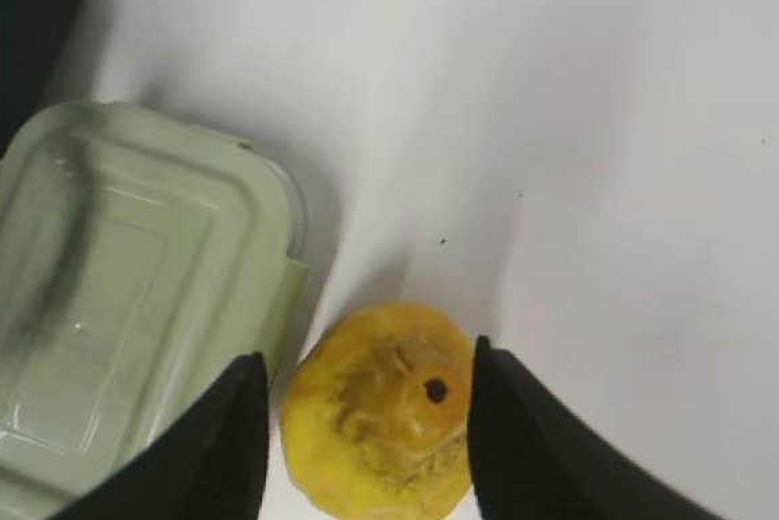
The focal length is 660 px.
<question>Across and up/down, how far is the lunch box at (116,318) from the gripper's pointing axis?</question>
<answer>Shift 7.7 centimetres to the left and 3.1 centimetres down.</answer>
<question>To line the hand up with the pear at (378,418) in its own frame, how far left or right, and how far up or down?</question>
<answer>Aligning the claw with the pear at (378,418) in the gripper frame takes 0.3 centimetres to the right and 4.1 centimetres down.</answer>
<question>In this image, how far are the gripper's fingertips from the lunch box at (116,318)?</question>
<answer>Around 11.7 centimetres, I'd say.</answer>
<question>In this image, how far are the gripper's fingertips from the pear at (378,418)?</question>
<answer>Around 6.0 centimetres, I'd say.</answer>
